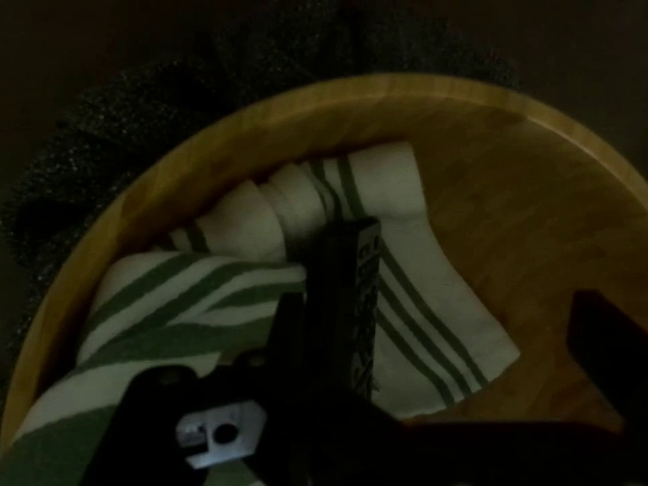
**Question:** Quick one: depth of the point at (x=254, y=229)?
**Answer:** 20.5 cm

**Question:** Quick one: depth of the point at (x=517, y=414)?
**Answer:** 28.3 cm

**Question:** Quick one: depth of the point at (x=368, y=271)?
**Answer:** 23.9 cm

**Question:** Quick one: depth of the point at (x=154, y=266)?
**Answer:** 17.4 cm

**Question:** Quick one: depth of the point at (x=550, y=360)?
**Answer:** 26.9 cm

